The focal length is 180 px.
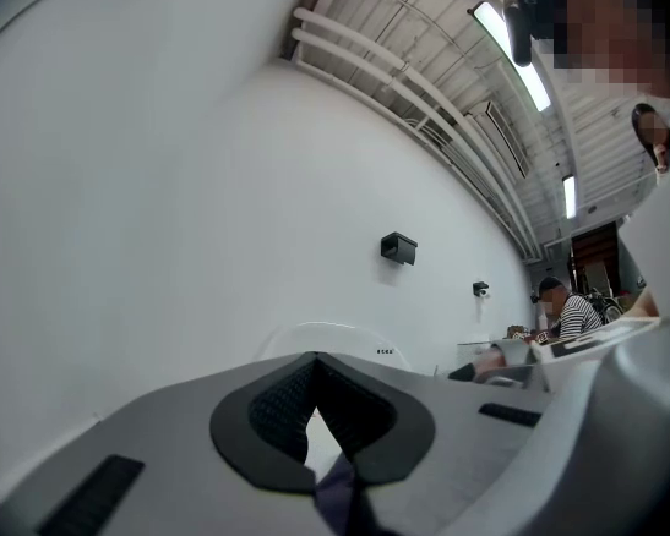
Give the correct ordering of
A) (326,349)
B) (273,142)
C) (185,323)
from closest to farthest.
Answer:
(326,349)
(185,323)
(273,142)

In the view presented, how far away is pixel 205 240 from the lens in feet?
1.867

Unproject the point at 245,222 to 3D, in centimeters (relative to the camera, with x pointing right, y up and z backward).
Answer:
(-35.0, 18.3, -66.5)

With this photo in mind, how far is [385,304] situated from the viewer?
922mm

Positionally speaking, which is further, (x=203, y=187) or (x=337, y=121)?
(x=337, y=121)

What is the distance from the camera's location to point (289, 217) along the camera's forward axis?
77.1cm

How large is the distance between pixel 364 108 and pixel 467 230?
1.614m

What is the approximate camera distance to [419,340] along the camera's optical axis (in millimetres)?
991

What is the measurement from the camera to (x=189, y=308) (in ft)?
1.620

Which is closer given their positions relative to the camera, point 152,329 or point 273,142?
point 152,329

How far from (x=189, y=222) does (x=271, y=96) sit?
1.062 meters

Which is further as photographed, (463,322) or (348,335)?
(463,322)

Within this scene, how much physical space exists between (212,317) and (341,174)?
0.968 meters

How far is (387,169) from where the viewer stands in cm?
126.9

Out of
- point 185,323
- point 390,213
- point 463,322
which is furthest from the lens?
point 463,322

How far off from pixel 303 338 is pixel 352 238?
0.634 metres

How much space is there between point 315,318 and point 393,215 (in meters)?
0.822

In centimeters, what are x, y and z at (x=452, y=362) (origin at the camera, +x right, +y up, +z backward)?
(83.9, -66.6, -112.7)

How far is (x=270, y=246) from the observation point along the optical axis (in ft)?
2.277

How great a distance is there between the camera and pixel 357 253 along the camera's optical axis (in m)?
0.909

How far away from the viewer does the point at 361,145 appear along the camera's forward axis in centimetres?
120.6

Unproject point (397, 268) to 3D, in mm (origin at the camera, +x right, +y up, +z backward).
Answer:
(355, -4, -1032)

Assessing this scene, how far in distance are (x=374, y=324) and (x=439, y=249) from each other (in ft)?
2.885
